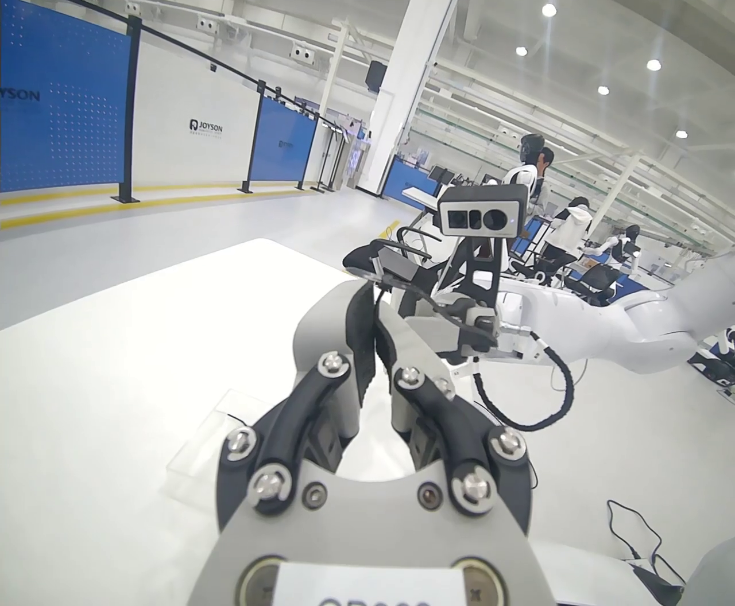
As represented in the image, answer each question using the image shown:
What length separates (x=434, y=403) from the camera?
79mm

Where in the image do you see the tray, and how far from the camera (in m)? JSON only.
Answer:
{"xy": [211, 442], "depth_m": 0.274}

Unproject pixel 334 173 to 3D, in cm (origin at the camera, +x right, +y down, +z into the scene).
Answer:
(-65.0, -223.6, 468.1)

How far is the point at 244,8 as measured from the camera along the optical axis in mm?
4001

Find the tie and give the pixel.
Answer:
(417,290)

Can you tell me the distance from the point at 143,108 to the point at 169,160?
405 millimetres

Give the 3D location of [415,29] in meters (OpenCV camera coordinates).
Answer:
(0.531, -3.430, 3.231)

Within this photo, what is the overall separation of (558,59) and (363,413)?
223.02 inches

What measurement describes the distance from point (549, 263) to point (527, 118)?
304.9 centimetres

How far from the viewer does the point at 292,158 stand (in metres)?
3.646

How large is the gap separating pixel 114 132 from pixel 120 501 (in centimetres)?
236.4

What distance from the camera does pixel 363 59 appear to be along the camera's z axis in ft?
14.221

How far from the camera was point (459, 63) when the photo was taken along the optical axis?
13.953 ft

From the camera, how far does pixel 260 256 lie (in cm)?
68.4

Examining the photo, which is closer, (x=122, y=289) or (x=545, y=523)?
(x=122, y=289)

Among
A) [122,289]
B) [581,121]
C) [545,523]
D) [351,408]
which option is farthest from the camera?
[581,121]

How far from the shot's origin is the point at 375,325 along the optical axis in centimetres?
11.8

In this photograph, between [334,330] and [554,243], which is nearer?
[334,330]

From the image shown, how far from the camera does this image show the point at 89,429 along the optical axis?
0.239m
